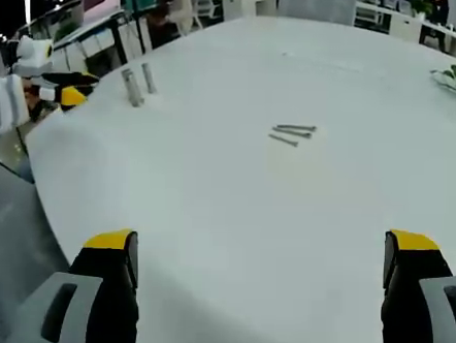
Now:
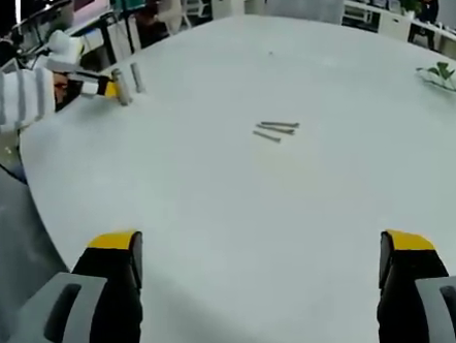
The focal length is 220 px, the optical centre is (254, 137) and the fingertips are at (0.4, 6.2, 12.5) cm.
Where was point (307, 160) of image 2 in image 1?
[324, 165]
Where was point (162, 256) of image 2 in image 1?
[167, 257]
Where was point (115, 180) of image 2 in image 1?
[124, 181]
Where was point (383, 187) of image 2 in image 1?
[395, 190]
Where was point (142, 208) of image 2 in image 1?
[151, 209]
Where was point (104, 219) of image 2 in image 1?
[112, 219]
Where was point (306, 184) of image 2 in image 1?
[322, 189]
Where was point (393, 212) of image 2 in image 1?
[402, 214]
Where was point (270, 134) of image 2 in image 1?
[286, 137]
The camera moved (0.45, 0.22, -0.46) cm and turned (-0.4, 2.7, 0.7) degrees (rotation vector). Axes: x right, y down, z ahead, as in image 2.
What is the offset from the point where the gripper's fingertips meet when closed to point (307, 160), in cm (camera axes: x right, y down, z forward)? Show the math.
Match in image 1: (324, 165)
Lens distortion: small
Without the rotation = (324, 165) rotated by (0.4, -2.7, -0.7) degrees = (313, 162)
Shift in x = 313 - 307 = 6 px, too small to triangulate
Depth ≈ 24.9 cm
Right of the camera ≈ 6.3 cm
Down from the camera ≈ 2.7 cm
Offset = (right, down, depth) - fingertips = (6.3, 2.7, 24.9) - (0.4, 6.2, 12.5) = (5.9, -3.5, 12.4) cm
Would the fingertips close on that exact spot? no
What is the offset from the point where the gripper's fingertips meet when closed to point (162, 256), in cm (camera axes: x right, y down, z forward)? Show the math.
Match in image 1: (167, 257)
Lens distortion: too large to triangulate
Depth ≈ 16.3 cm
Right of the camera ≈ -8.2 cm
Down from the camera ≈ 10.6 cm
Offset = (right, down, depth) - fingertips = (-8.2, 10.6, 16.3) - (0.4, 6.2, 12.5) = (-8.6, 4.4, 3.8) cm
Would the fingertips close on that exact spot? no
